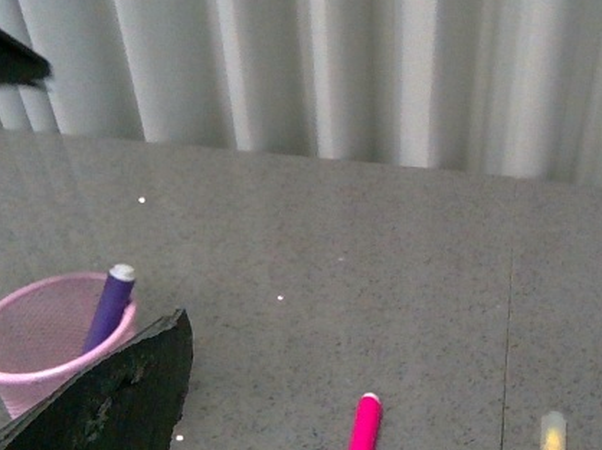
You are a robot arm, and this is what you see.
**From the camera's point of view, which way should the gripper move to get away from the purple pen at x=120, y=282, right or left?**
right

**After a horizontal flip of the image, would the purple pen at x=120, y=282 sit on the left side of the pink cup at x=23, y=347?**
yes

